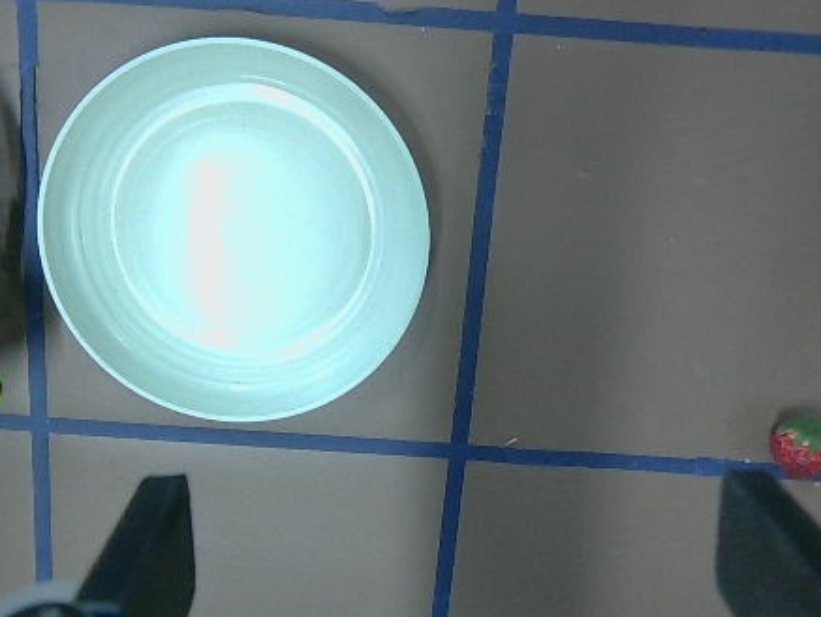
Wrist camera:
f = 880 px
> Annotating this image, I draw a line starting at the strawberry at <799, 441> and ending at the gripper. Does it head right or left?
Left
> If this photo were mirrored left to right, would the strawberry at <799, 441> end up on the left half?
Yes
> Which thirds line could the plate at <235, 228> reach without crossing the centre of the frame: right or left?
Left
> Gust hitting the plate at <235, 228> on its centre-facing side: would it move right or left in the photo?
Left
